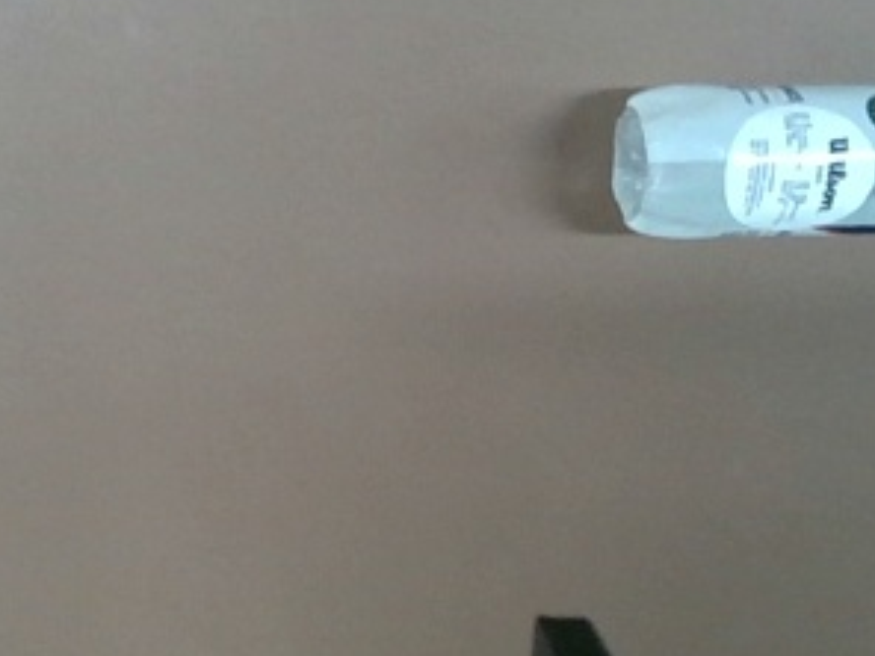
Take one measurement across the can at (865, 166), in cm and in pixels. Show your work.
True size ≈ 6.8 cm
Edges: (864, 86), (867, 231)
Size in pixels = sqrt((867 - 864)^2 + (231 - 86)^2) = 145 px
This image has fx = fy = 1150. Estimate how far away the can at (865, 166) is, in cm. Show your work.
Depth = focal length * true size / size in pixels = 1150 * 6.8 / 145 = 53.9 cm
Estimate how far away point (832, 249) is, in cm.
60.9
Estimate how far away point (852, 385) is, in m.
0.624
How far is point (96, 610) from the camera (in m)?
0.664
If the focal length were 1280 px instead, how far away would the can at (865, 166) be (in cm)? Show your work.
Depth = focal length * true size / size in pixels = 1280 * 6.8 / 145 = 60.0 cm
